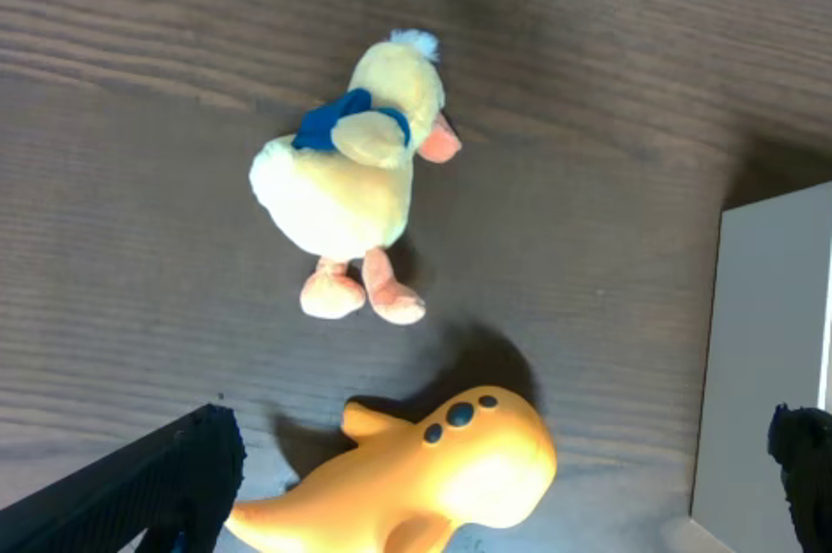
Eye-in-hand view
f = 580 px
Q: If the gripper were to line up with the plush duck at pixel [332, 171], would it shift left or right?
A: My answer: left.
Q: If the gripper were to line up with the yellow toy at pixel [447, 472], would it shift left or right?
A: My answer: left.
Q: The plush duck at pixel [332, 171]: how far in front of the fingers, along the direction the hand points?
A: Still 177 millimetres.
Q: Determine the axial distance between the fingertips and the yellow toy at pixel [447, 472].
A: Close to 114 millimetres.
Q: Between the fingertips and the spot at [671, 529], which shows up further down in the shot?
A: The spot at [671, 529] is further down in the shot.
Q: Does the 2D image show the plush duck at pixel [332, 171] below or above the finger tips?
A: In the 2D image, the plush duck at pixel [332, 171] is above the finger tips.
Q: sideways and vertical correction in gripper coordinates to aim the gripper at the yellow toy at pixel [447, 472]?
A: Move 25 millimetres left and 137 millimetres down.
